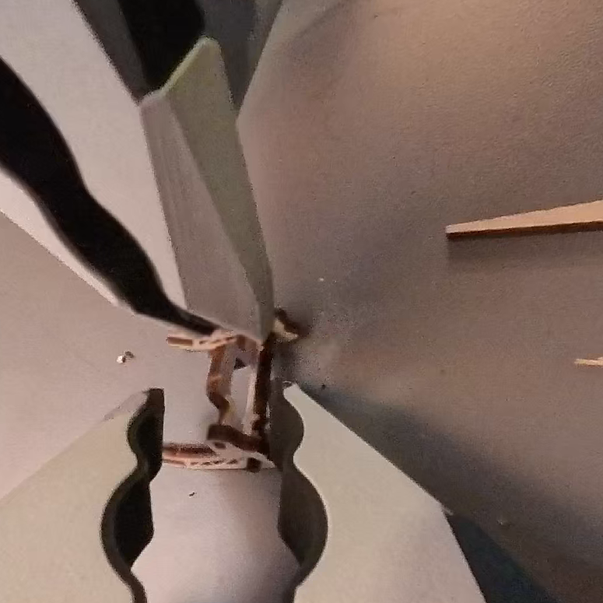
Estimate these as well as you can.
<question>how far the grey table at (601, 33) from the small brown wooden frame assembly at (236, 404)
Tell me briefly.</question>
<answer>Roughly 11.5 centimetres.</answer>
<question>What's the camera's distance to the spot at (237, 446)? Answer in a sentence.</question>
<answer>That's 14.1 centimetres.</answer>
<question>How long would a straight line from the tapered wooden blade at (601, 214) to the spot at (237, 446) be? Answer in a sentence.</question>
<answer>It comes to 8.9 centimetres.</answer>
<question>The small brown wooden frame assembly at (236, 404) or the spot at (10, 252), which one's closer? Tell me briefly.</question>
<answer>The small brown wooden frame assembly at (236, 404), it seems.</answer>
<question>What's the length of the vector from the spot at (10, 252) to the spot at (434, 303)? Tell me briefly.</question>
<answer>Best guess: 13.9 centimetres.</answer>
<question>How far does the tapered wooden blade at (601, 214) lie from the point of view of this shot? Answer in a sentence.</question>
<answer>The tapered wooden blade at (601, 214) sits about 14.5 centimetres away.</answer>
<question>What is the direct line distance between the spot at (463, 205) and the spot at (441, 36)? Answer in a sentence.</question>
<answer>I get 4.8 centimetres.</answer>
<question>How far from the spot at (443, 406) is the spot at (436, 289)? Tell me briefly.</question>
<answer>Around 2.8 centimetres.</answer>
